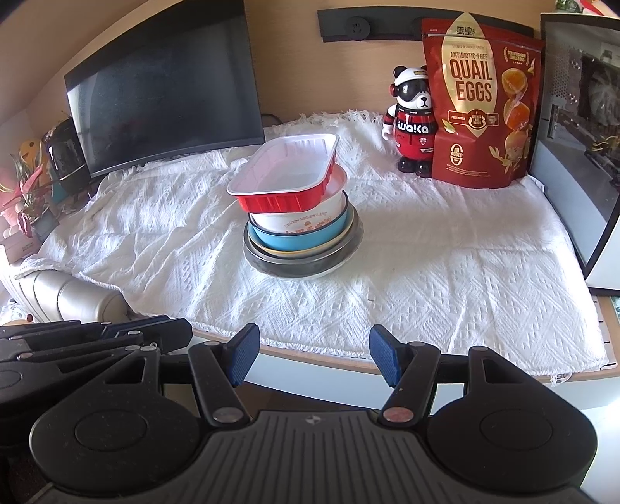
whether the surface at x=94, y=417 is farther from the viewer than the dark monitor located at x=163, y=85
no
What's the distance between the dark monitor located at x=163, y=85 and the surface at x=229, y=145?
about 10.2 inches
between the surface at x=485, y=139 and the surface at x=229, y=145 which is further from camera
the surface at x=229, y=145
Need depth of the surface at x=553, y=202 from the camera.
about 16.1 inches
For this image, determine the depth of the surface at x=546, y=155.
about 16.7 inches
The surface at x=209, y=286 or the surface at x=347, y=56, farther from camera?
the surface at x=347, y=56
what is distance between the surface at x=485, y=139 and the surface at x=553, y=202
about 7.3 inches
